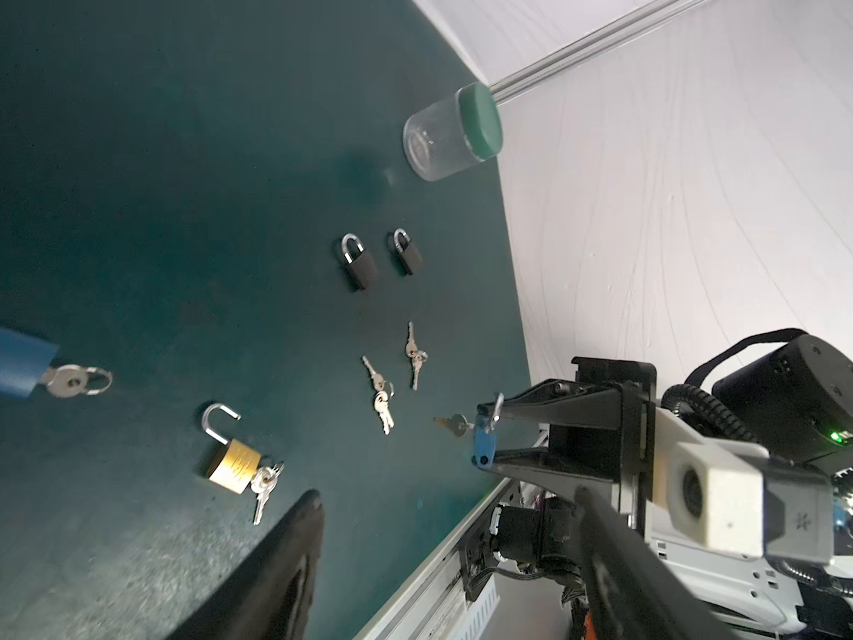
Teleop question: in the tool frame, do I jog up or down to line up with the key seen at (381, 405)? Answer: Down.
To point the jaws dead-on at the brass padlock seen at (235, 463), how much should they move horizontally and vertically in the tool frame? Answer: Left 134 millimeters, then down 100 millimeters.
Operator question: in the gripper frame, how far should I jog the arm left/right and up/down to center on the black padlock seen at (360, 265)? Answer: Left 82 millimeters, then down 37 millimeters.
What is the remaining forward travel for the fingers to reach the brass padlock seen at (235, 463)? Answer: 105 millimeters.
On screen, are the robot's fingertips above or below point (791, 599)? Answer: Above.
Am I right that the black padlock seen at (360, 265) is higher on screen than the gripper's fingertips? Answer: Yes.
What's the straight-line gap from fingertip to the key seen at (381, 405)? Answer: 281 millimeters.
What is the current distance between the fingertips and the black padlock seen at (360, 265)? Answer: 290 millimeters.
